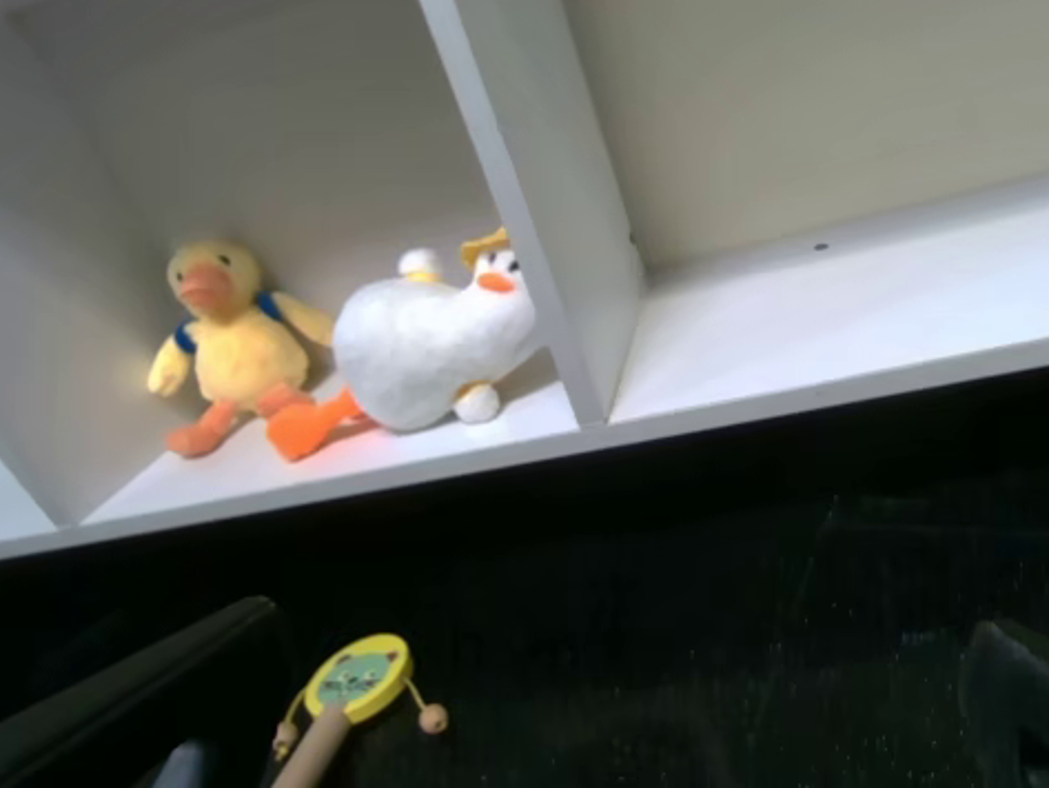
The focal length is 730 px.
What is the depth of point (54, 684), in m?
0.43
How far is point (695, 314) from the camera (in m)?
0.41
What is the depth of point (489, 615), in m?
0.37
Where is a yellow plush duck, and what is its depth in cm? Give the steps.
Position in the image: (251, 358)
Endpoints: (225, 437), (257, 264)
Span in pixels = sqrt((257 - 225)^2 + (437 - 264)^2) = 176 px
Real span: about 11.1 cm
Distance = focal length * real span / span in pixels = 730 * 11.1 / 176 = 46.0 cm
